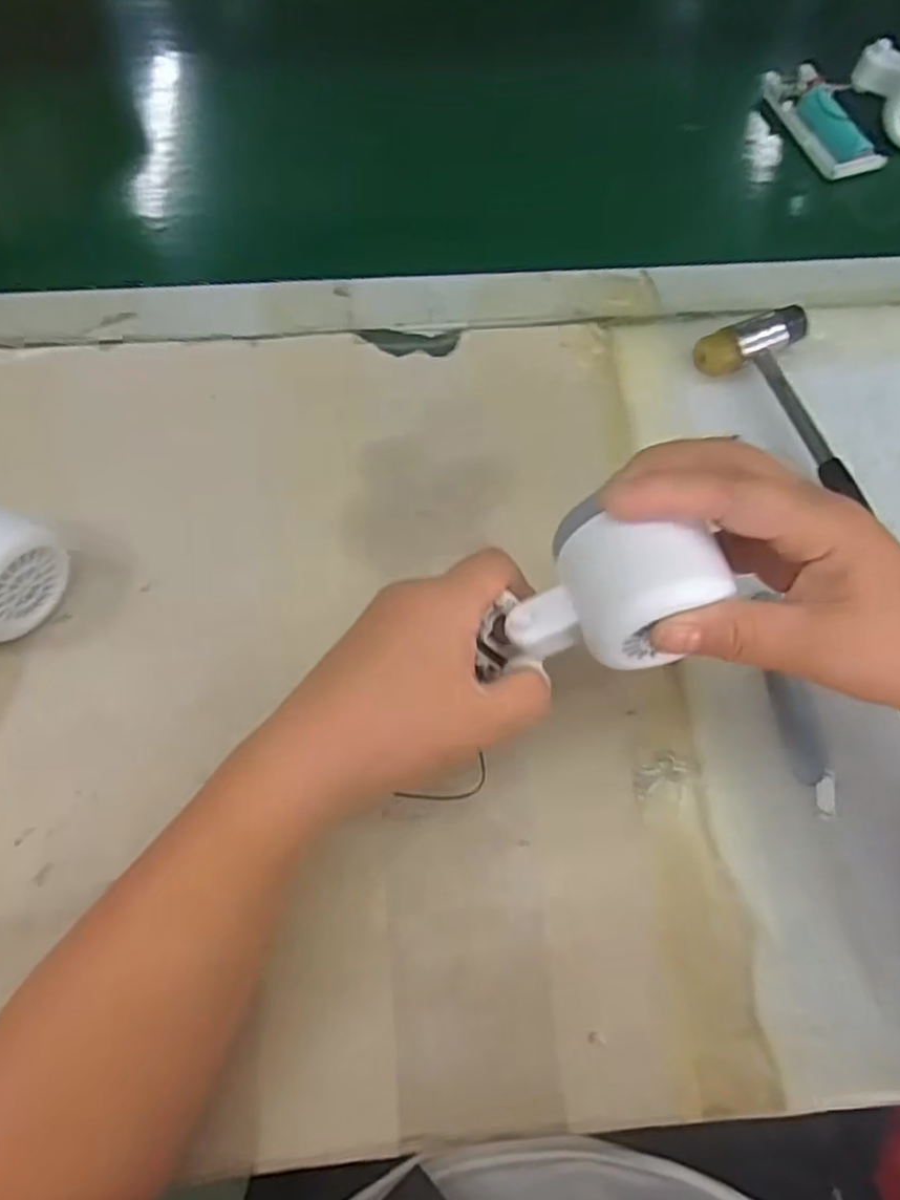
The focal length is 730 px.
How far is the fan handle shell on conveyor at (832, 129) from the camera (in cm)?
50.0
